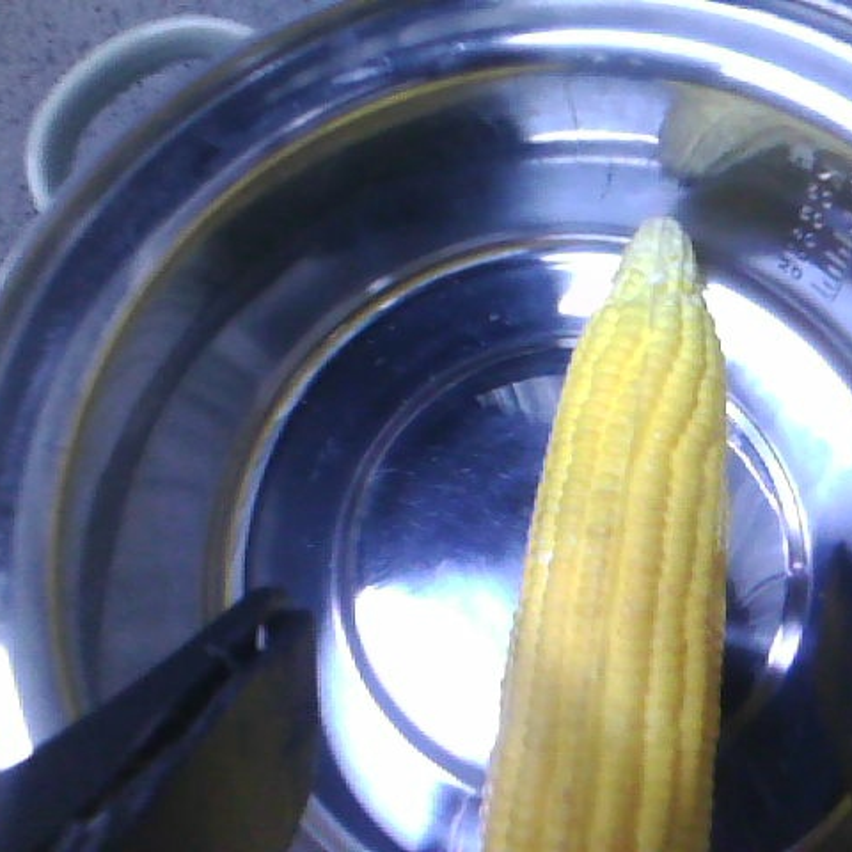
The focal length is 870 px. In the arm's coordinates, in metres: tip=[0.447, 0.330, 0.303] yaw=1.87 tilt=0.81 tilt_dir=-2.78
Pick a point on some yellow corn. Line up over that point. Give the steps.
Yellow corn: at (602, 767)
Where the gripper would land: (577, 678)
Offset right in the picture ~ 0.003 m
Offset up in the picture ~ -0.014 m
Picture right, in the arm's axes = (cos(yaw), sin(yaw)) = (cos(1.87), sin(1.87)) = (-0.295, 0.956)
Picture up, in the arm's axes = (-sin(yaw), cos(yaw)) = (-0.956, -0.295)
Move = offset right * picture right + offset up * picture up = 0.003 * (-0.295, 0.956) + (-0.014) * (-0.956, -0.295) = (0.012, 0.007) m
Target = tip + move = (0.447, 0.330) + (0.012, 0.007) = (0.459, 0.337) m
Length of the move = sqrt(0.012**2 + 0.007**2) = 0.014 m
Lined up to begin with (within 0.02 m)? 0.014 < 0.02, so yes
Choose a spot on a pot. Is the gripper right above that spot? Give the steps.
Pot: at (277, 341)
Where the gripper would land: (577, 678)
Offset right in the picture ~ -0.079 m
Offset up in the picture ~ 0.093 m
Picture right, in the arm's axes = (cos(yaw), sin(yaw)) = (cos(1.87), sin(1.87)) = (-0.295, 0.956)
Picture up, in the arm's axes = (-sin(yaw), cos(yaw)) = (-0.956, -0.295)
Move = offset right * picture right + offset up * picture up = -0.079 * (-0.295, 0.956) + 0.093 * (-0.956, -0.295) = (-0.066, -0.103) m
Target = tip + move = (0.447, 0.330) + (-0.066, -0.103) = (0.381, 0.227) m
Length of the move = sqrt((-0.066)**2 + (-0.103)**2) = 0.122 m
Lined up (within 0.02 m)? 0.122 >= 0.02, so no
